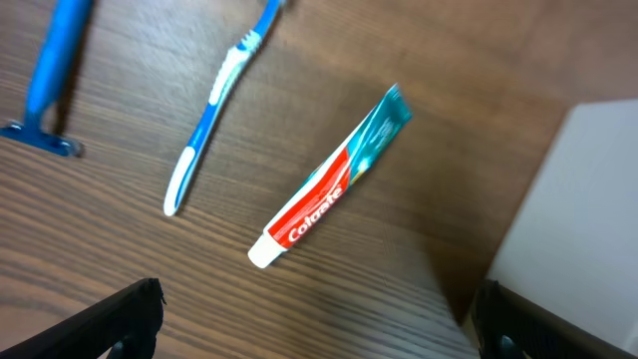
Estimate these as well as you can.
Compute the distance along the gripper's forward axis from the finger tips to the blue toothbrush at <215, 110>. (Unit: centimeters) I'd say 13.1 centimeters.
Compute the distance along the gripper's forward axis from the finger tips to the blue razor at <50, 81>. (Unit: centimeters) I'd say 12.4 centimeters.
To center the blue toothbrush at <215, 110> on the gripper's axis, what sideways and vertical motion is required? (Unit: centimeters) Shift 6.5 centimeters left and 2.3 centimeters up.
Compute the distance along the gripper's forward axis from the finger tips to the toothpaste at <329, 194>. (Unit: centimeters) I'd say 10.8 centimeters.
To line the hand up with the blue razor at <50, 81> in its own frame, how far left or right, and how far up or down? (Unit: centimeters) Move 15.8 centimeters left and 4.2 centimeters up.
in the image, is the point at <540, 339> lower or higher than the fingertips In the image, the point at <540, 339> appears lower than the fingertips.
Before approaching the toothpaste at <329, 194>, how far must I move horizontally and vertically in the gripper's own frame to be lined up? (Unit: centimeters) Shift 0.7 centimeters right and 2.5 centimeters down.
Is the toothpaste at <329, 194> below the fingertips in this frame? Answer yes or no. No.
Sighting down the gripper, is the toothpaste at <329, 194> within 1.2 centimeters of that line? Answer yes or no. No.
